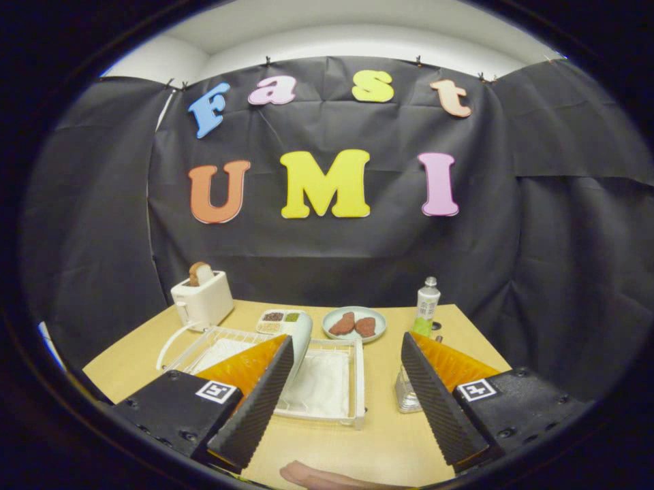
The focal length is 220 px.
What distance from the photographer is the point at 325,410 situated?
283 millimetres

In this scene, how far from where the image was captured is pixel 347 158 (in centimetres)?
77.9

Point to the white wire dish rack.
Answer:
(331, 391)

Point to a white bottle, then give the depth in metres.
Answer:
(427, 302), 0.500 metres

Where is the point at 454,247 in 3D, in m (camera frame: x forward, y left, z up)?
(0.791, -0.520, -0.008)

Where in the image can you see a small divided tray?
(280, 319)

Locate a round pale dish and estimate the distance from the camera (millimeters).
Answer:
(353, 322), 626 millimeters

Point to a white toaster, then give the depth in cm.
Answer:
(203, 299), 54.1 cm

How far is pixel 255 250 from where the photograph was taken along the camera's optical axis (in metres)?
0.856

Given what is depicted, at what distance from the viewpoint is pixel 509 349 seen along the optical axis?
2.113ft

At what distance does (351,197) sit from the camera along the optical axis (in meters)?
0.804

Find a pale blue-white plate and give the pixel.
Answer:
(300,344)

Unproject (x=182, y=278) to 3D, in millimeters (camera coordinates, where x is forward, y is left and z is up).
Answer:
(890, 712, -179)

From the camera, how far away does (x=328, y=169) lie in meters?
0.791

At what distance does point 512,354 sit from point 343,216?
1.098 meters

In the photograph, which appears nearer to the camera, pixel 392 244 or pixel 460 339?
pixel 460 339

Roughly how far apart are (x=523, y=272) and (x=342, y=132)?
1.041m

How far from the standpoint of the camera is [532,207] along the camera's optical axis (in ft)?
1.988

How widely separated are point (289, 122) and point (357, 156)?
1.084ft

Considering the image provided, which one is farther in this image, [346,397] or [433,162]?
[433,162]

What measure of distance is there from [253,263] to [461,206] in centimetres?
89.4

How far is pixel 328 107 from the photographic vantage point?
2.419 ft

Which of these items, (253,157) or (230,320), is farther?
(253,157)
